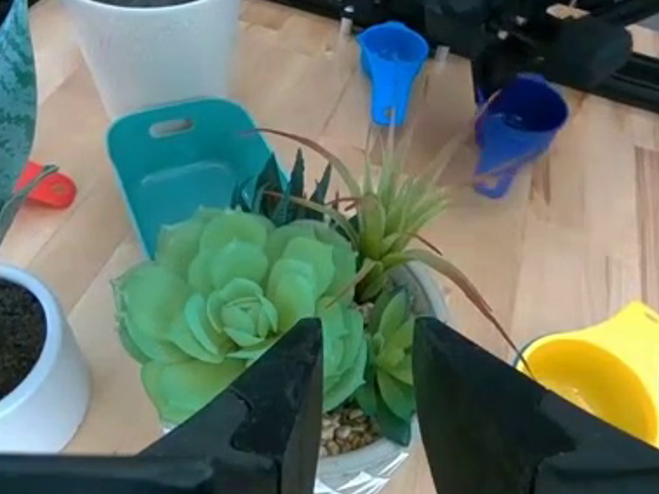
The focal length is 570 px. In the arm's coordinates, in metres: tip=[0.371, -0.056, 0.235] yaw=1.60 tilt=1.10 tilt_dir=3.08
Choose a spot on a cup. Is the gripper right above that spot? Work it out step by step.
Cup: at (517, 122)
Going straight down, the gripper lands: below the picture
Offset right in the picture ≈ 0.190 m
Offset up in the picture ≈ 0.334 m
Picture right, in the arm's axes = (cos(yaw), sin(yaw)) = (cos(1.60), sin(1.60)) = (-0.029, 1.000)
Picture up, in the arm's axes = (-sin(yaw), cos(yaw)) = (-1.000, -0.029)
Move = offset right × picture right + offset up × picture up = 0.190 × (-0.029, 1.000) + 0.334 × (-1.000, -0.029) = (-0.340, 0.180) m
Target = tip + move = (0.371, -0.056) + (-0.340, 0.180) = (0.031, 0.124) m
Length of the move = √((-0.340)² + 0.180²) = 0.385 m
Lined up (within 0.02 m)? 0.385 ≥ 0.02, so no
